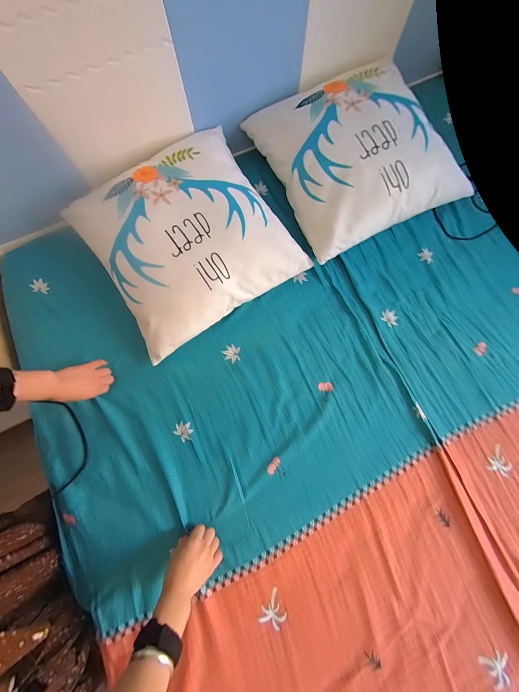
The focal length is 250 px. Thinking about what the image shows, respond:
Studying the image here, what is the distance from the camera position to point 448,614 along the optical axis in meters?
0.455

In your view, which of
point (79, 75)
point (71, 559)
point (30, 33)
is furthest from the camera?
point (71, 559)

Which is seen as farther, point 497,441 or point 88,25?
point 497,441

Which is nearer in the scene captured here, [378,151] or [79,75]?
[79,75]

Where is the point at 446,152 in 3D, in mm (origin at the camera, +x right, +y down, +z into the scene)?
(411, -424, 548)

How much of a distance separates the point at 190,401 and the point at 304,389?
25.0cm

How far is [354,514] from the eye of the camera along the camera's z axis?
1.618ft

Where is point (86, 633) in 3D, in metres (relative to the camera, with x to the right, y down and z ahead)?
(-0.334, 0.555, 0.483)

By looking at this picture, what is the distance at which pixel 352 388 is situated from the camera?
54.7cm

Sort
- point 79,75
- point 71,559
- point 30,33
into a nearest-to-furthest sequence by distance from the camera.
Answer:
point 30,33, point 79,75, point 71,559

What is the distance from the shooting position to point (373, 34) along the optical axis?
1.844 ft

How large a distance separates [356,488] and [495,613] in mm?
321

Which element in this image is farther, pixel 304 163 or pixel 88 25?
pixel 304 163

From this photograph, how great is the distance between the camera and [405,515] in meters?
0.489

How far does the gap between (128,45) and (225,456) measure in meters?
0.745

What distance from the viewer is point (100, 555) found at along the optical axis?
478 mm

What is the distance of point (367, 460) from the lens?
518 mm

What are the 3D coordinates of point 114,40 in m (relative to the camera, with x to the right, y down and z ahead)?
(-0.232, -0.488, 0.399)

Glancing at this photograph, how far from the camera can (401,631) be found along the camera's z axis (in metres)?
0.449

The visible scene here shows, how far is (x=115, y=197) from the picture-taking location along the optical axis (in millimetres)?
514

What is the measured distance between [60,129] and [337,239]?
60.6 centimetres

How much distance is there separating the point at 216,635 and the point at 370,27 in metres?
1.263

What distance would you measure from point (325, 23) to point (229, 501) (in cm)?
98.8
